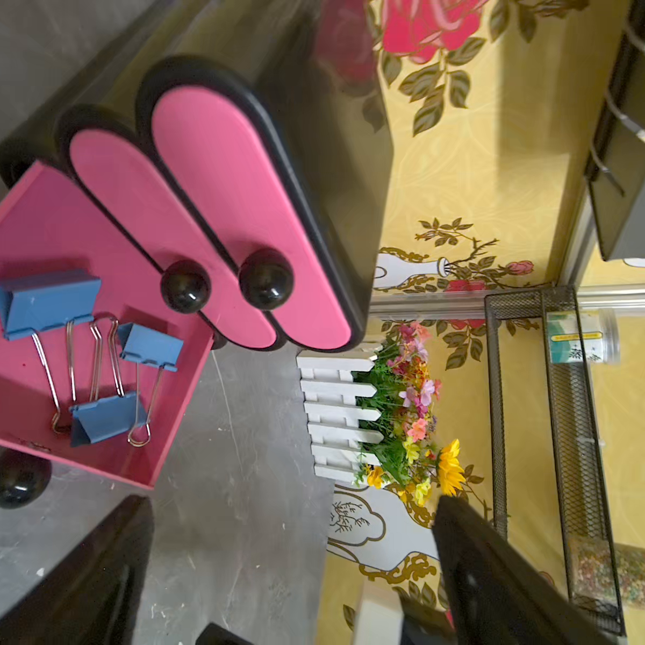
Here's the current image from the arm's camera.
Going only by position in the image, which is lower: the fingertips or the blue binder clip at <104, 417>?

the fingertips

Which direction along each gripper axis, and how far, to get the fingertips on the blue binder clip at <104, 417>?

12.7 centimetres to the left / 8.5 centimetres down / 12.9 centimetres forward

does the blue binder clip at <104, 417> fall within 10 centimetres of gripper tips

no

